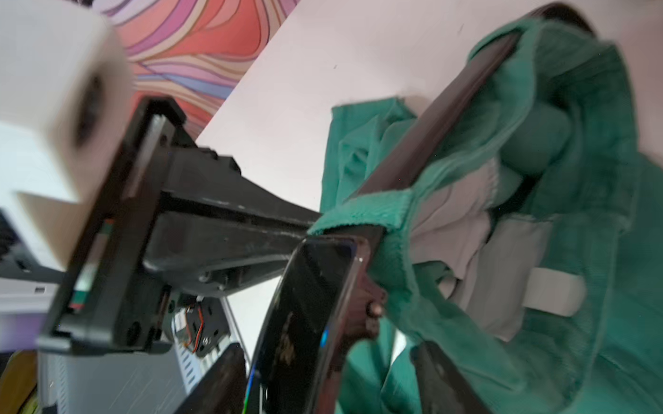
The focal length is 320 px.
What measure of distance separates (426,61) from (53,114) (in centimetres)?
42.7

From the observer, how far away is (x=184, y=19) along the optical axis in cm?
54.3

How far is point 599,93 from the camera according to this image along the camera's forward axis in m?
0.232

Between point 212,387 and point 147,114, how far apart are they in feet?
0.381

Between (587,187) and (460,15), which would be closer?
(587,187)

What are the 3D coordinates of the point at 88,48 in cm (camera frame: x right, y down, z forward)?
(-5.0, -3.1, 6.4)

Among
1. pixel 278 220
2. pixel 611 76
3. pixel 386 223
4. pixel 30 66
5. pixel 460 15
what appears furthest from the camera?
pixel 460 15

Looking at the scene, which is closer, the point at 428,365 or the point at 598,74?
the point at 428,365

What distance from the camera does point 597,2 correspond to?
0.315m

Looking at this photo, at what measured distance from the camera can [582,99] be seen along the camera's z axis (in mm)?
239

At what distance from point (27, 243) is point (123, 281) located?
2.9 cm

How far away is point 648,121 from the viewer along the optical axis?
0.281m

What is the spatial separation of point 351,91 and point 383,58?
0.063 m

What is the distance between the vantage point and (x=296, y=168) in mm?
495

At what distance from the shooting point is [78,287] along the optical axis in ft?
0.374

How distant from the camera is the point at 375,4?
47.5 centimetres

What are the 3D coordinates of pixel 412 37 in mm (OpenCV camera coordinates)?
(114, -223, 428)
